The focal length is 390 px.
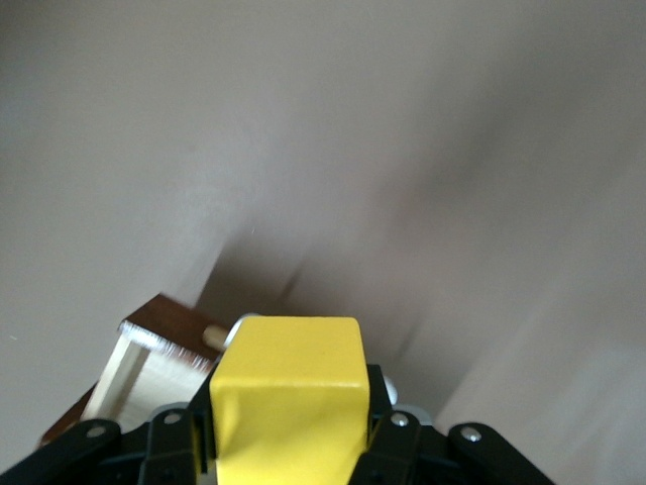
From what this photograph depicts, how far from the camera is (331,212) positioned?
473mm

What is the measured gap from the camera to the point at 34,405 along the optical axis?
53.9cm

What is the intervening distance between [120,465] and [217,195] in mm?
393

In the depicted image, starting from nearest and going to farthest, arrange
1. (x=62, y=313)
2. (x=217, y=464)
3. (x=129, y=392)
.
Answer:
(x=217, y=464) → (x=129, y=392) → (x=62, y=313)

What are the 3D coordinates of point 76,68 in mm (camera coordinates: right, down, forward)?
(-285, -201, 442)

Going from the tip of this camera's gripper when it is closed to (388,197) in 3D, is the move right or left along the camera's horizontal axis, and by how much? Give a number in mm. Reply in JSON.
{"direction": "right", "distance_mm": 85}

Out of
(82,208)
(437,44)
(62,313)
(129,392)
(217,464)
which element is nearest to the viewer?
(217,464)

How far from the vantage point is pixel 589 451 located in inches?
21.11

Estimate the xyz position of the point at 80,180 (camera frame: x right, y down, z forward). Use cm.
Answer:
(-29.8, -7.7, 47.0)

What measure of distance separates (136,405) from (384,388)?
35.1 centimetres

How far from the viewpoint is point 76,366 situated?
1.721 feet

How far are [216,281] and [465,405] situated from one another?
1.216 feet

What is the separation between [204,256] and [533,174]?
16.10 inches

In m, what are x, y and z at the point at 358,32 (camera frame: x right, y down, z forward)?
(0.037, -0.233, 0.428)

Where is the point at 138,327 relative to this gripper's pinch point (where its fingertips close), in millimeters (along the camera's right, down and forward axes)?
(-136, 6, 141)

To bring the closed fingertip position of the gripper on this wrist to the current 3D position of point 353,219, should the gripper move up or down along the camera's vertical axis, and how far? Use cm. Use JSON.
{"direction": "up", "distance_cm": 8.9}

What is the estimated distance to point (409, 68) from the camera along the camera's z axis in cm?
43.5

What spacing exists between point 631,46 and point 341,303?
0.434 m

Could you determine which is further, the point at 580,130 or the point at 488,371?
the point at 488,371

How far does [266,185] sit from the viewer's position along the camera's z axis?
46.7 cm

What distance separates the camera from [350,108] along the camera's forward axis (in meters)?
0.446

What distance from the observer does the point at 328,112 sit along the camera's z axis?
1.468 feet

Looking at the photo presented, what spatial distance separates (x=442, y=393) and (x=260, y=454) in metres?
0.452

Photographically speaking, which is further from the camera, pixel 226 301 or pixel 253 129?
pixel 226 301

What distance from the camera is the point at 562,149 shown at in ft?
1.476

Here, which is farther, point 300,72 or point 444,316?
point 444,316

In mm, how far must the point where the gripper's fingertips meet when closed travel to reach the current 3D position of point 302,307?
338
